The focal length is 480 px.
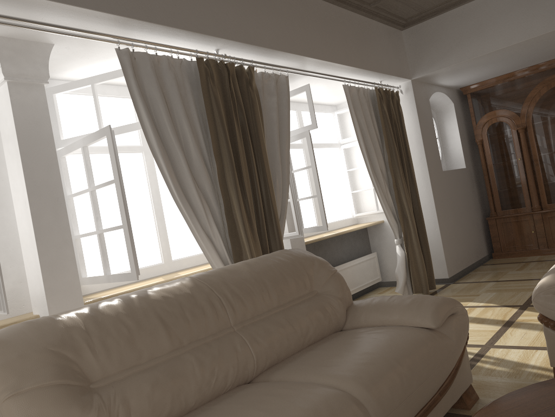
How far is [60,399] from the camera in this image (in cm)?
143

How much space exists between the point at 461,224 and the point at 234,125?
3719 mm

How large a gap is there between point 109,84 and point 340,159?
3.10 metres

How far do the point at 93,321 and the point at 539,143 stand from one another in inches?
229

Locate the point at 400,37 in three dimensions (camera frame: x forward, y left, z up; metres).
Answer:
(5.31, -1.36, 1.88)

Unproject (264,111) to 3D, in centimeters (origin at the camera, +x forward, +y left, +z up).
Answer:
(369, 10, 75)

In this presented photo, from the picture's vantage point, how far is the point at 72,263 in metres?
2.73

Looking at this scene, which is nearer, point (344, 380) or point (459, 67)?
point (344, 380)

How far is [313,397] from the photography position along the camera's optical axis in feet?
5.35

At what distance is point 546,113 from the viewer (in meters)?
5.81

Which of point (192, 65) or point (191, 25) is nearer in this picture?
point (191, 25)

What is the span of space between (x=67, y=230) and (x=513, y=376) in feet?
8.56

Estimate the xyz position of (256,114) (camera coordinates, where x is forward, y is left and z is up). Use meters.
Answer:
(3.42, 0.15, 0.67)

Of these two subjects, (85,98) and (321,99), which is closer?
(85,98)

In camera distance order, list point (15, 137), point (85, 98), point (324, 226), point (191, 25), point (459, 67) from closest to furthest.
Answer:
point (15, 137) → point (191, 25) → point (85, 98) → point (324, 226) → point (459, 67)

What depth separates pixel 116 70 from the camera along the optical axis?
3141mm

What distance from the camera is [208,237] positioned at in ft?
9.97

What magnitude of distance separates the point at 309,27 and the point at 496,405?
3.25m

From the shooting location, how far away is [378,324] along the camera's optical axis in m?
2.42

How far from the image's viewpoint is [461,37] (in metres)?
4.96

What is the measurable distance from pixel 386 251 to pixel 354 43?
8.18 ft

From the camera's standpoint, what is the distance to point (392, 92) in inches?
206

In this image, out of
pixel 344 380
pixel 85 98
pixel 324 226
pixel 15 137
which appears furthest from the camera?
pixel 324 226
